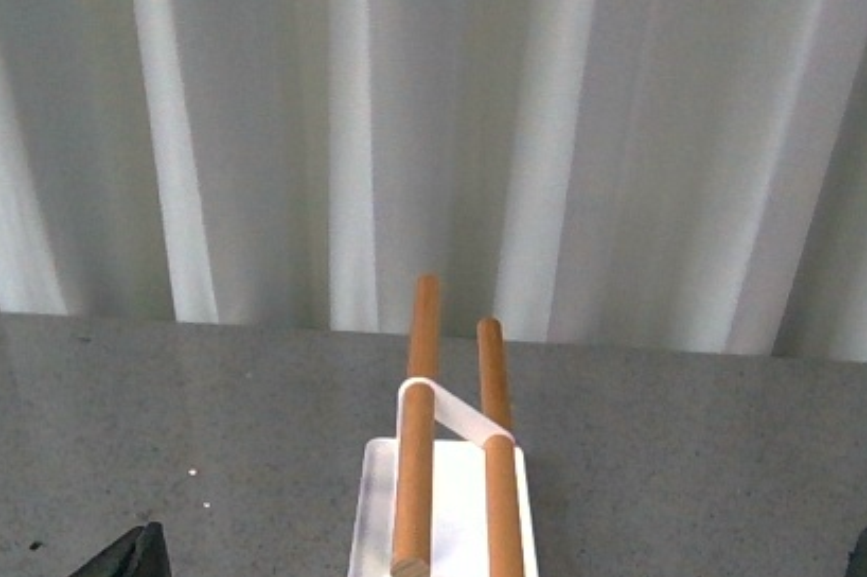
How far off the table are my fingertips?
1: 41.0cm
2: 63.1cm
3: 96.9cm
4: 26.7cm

4

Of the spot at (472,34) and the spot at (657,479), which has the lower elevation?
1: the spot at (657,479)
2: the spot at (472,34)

1

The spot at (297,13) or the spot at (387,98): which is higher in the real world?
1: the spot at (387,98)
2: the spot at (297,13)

2

